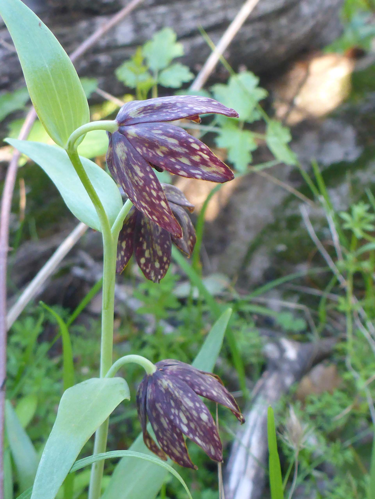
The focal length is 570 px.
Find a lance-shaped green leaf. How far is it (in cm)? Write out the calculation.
Pixel: (73, 182)
Opposite edges: (6, 138), (116, 215)
Apparent size = sqrt((116 - 6)**2 + (215 - 138)**2) = 134 px
Real size ~ 4.1 cm
Depth = focal length * real size / apparent size = 570 * 4.1 / 134 = 17.4 cm
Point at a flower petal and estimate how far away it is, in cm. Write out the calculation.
Pixel: (170, 109)
Opposite edges: (117, 115), (236, 111)
Apparent size = sqrt((236 - 117)**2 + (115 - 111)**2) = 119 px
Real size ~ 3.0 cm
Depth = focal length * real size / apparent size = 570 * 3.0 / 119 = 14.4 cm
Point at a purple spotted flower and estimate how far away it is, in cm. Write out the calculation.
Pixel: (161, 152)
Opposite edges: (139, 210), (183, 95)
Apparent size = sqrt((183 - 139)**2 + (210 - 95)**2) = 123 px
Real size ~ 3.1 cm
Depth = focal length * real size / apparent size = 570 * 3.1 / 123 = 14.4 cm
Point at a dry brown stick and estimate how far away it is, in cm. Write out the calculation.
Pixel: (44, 274)
Opposite edges: (6, 327), (83, 224)
Apparent size = sqrt((83 - 6)**2 + (327 - 224)**2) = 129 px
Real size ~ 5.5 cm
Depth = focal length * real size / apparent size = 570 * 5.5 / 129 = 24.3 cm
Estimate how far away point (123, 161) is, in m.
0.145
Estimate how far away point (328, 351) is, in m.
0.320
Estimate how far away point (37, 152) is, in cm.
17.3
